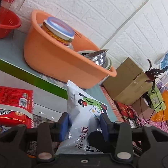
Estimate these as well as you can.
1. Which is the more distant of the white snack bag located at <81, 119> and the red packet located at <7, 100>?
That would be the red packet.
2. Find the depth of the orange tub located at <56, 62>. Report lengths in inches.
Roughly 12.8 in.
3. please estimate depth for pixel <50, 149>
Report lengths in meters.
Roughly 0.065 m from the viewpoint.
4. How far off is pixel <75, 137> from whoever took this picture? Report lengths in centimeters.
It's about 13.5 cm away.
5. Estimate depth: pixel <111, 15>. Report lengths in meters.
Looks like 0.533 m.
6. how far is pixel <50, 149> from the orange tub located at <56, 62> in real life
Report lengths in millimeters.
The distance is about 281 mm.
